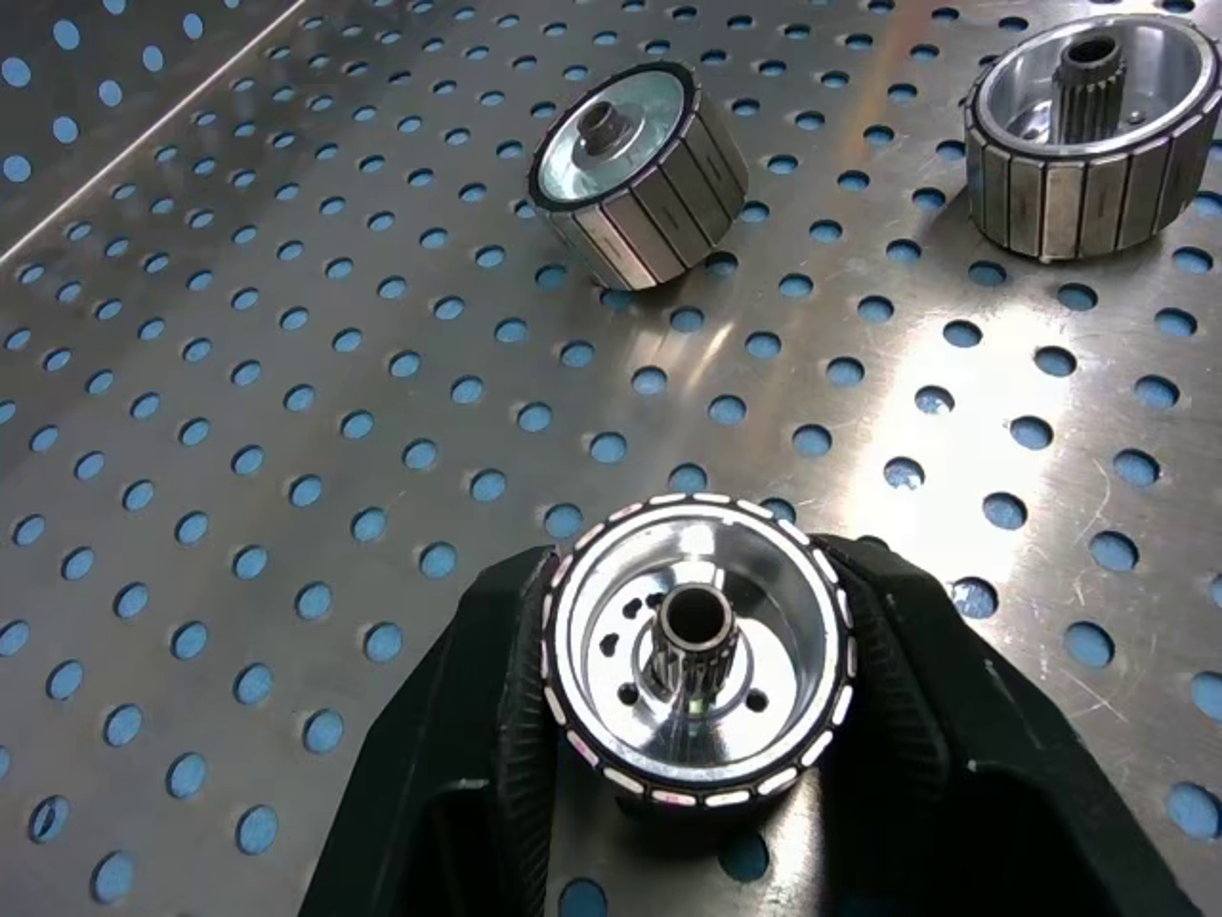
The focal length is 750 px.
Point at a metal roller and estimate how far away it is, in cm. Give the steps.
Location: (638, 172)
Opposite edges: (557, 230), (724, 126)
Span in the image = √((724 - 557)² + (230 - 126)²) = 197 px
Actual span ≈ 3.7 cm
Distance from the camera = focal length × actual span / span in the image = 750 × 3.7 / 197 = 14.1 cm
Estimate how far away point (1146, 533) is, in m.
0.110
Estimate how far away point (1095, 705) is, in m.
0.098
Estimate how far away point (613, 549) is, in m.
0.108
